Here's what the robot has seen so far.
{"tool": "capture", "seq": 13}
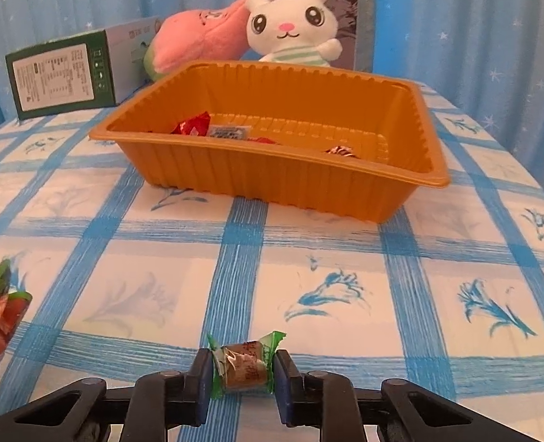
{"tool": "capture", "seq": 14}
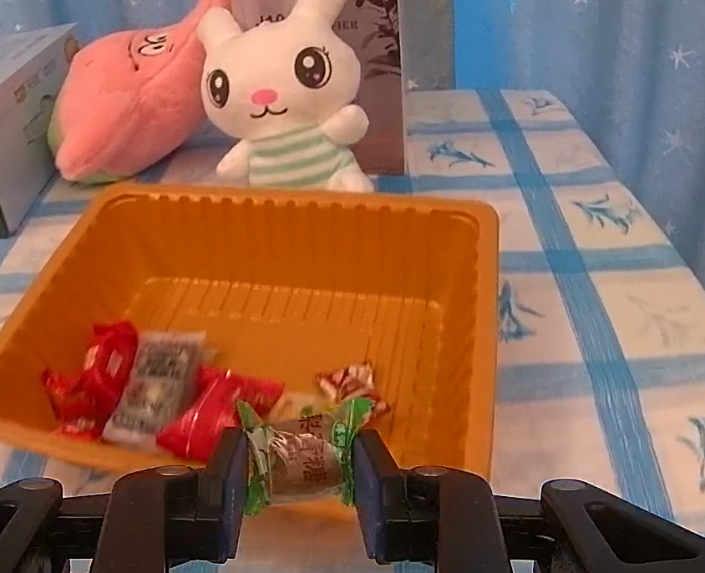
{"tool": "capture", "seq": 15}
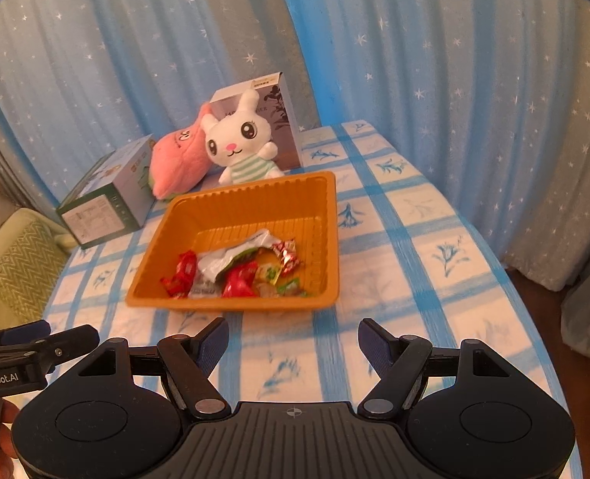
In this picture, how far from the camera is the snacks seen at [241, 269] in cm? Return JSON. {"value_cm": 36.4}
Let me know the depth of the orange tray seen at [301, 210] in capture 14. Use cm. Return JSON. {"value_cm": 39.4}
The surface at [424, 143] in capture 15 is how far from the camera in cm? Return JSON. {"value_cm": 68.7}
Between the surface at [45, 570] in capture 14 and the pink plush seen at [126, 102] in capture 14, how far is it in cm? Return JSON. {"value_cm": 49.3}
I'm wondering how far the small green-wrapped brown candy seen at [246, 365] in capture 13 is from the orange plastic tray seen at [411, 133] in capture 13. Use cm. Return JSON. {"value_cm": 25.7}
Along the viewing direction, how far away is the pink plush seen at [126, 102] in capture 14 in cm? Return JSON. {"value_cm": 49.7}
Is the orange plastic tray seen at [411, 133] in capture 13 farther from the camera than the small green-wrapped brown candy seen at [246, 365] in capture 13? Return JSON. {"value": true}
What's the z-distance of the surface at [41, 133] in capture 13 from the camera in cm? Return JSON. {"value_cm": 43.1}
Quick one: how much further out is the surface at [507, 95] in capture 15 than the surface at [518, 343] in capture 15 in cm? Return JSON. {"value_cm": 31.4}
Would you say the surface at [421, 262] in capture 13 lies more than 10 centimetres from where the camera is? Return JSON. {"value": true}
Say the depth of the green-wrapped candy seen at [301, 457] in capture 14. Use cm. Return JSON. {"value_cm": 13.7}
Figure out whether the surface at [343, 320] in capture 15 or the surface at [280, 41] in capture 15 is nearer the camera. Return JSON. {"value": "surface at [343, 320] in capture 15"}
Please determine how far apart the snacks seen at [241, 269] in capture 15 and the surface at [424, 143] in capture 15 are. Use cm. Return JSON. {"value_cm": 60.5}
